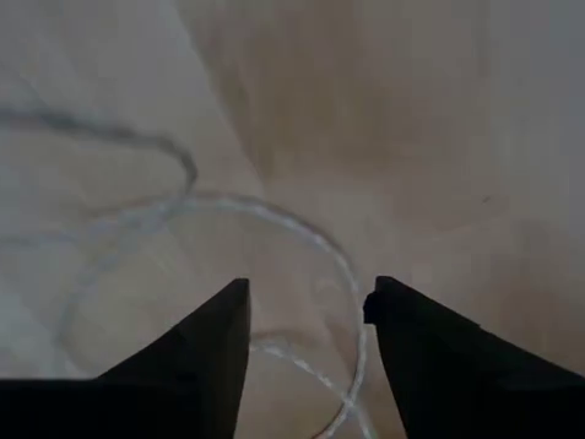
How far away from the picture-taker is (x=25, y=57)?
5.49 inches

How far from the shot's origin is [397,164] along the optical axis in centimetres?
15.3

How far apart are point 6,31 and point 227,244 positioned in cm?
11.2

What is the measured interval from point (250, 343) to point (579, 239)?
149 millimetres

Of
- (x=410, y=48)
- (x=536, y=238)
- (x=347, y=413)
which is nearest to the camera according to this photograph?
(x=410, y=48)

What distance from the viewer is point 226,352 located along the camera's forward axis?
63 mm

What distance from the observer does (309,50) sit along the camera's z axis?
137mm

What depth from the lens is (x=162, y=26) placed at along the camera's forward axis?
134 mm

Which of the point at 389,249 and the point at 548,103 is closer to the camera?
the point at 548,103

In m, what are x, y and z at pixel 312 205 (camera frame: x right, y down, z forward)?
(0.008, -0.006, 0.161)

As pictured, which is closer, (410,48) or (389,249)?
(410,48)

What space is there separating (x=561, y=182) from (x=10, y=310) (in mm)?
252

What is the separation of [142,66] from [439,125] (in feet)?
0.358

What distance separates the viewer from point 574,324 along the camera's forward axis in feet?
0.595

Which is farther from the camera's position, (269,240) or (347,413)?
(347,413)

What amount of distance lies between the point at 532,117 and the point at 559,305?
0.088m

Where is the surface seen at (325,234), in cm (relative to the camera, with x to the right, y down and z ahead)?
(1.4, 0.6, 16.7)

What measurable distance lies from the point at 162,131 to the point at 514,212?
14.1 centimetres

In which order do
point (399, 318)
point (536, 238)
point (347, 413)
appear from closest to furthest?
point (399, 318) → point (536, 238) → point (347, 413)

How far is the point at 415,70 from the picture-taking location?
0.138m

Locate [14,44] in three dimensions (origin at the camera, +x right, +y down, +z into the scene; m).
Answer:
(-0.100, -0.063, 0.138)

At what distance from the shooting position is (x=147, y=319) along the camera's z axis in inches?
7.44

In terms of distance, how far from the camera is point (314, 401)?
0.209 m
